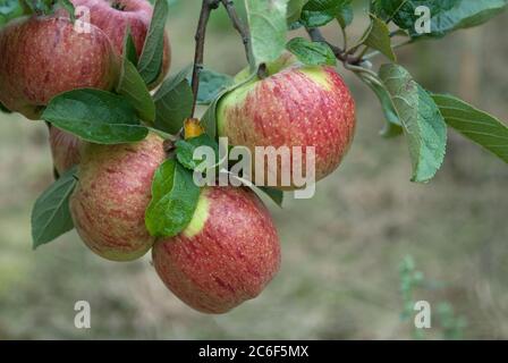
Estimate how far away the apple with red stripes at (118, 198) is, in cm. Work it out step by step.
Endpoints: (117, 144), (117, 261)
Real size ≈ 6.5 cm
Apparent size = 261 − 144 = 117 px
Focal length ≈ 1520 px
Depth = focal length × real size ÷ apparent size = 1520 × 6.5 ÷ 117 = 84.4 cm
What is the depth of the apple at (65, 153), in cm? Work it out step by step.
Endpoints: (50, 125), (59, 175)
Real size ≈ 3.0 cm
Apparent size = √((59 − 50)² + (175 − 125)²) = 51 px
Depth = focal length × real size ÷ apparent size = 1520 × 3.0 ÷ 51 = 89.4 cm
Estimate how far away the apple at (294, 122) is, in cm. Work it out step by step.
Endpoints: (220, 99), (350, 145)
Real size ≈ 7.4 cm
Apparent size = √((350 − 220)² + (145 − 99)²) = 138 px
Depth = focal length × real size ÷ apparent size = 1520 × 7.4 ÷ 138 = 81.5 cm
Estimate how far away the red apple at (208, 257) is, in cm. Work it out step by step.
Endpoints: (263, 203), (176, 297)
Real size ≈ 7.1 cm
Apparent size = √((263 − 176)² + (297 − 203)²) = 128 px
Depth = focal length × real size ÷ apparent size = 1520 × 7.1 ÷ 128 = 84.3 cm
